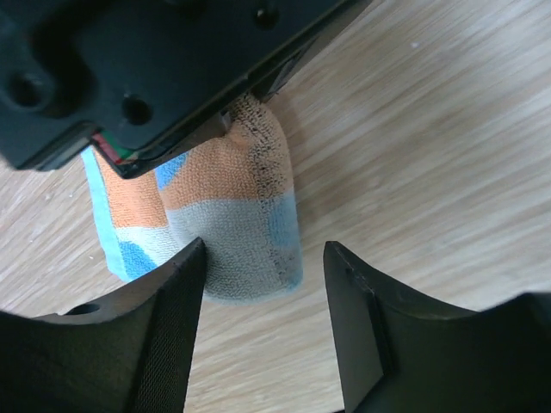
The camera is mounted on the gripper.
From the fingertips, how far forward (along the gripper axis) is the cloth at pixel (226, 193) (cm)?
Roughly 0.6 cm ahead of the tips.
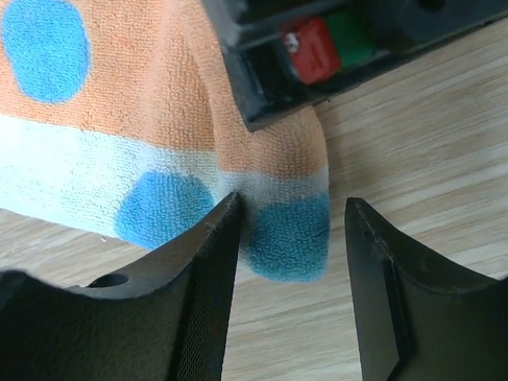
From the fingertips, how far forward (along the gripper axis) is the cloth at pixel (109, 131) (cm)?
Roughly 3.1 cm ahead of the tips.
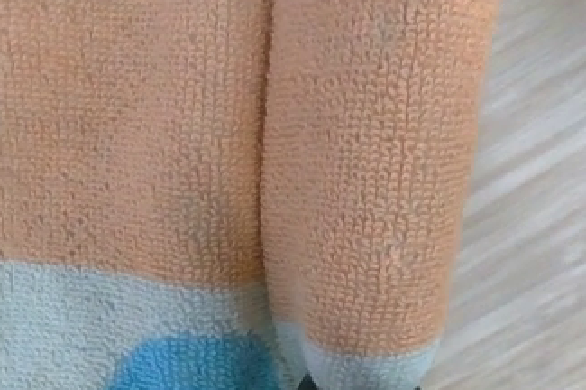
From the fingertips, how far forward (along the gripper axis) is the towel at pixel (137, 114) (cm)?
Roughly 3.0 cm ahead of the tips.
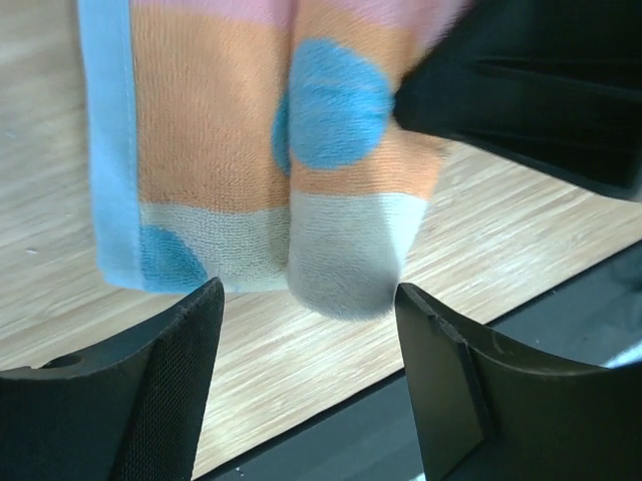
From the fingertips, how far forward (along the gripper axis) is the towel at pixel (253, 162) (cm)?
Roughly 4.0 cm ahead of the tips.
